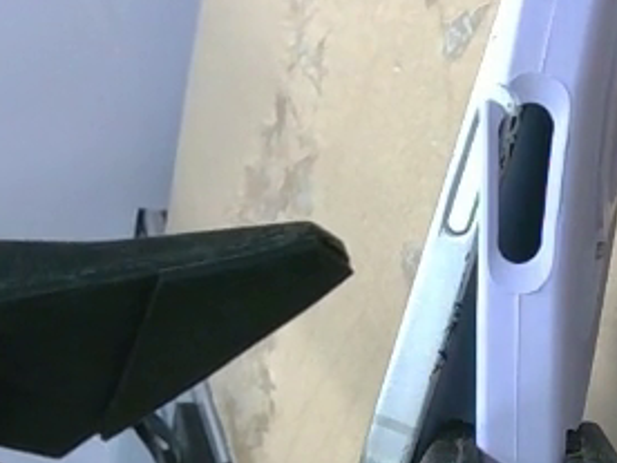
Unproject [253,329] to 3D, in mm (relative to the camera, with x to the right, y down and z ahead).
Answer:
(-10, 19, 193)

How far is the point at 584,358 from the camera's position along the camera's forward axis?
0.414 feet

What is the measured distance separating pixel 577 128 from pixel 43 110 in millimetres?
560

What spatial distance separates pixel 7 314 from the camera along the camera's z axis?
169 millimetres

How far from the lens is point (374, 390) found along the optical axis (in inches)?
12.59

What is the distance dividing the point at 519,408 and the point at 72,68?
0.549 metres

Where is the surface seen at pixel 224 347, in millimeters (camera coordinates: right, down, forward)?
(-15, 23, 194)

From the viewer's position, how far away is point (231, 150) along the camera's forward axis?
0.514 m

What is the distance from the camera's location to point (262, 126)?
18.25 inches

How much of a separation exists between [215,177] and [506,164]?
421 mm

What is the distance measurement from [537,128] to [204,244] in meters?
0.074

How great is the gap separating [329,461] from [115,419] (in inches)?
6.68

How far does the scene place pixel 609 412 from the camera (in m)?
0.198

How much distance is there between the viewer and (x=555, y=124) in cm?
12.2

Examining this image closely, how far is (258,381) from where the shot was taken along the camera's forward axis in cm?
44.8

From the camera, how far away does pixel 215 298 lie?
0.599ft

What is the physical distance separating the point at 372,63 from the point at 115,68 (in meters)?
0.328

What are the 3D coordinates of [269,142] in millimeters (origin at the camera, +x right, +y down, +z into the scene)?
(-15, -38, 452)
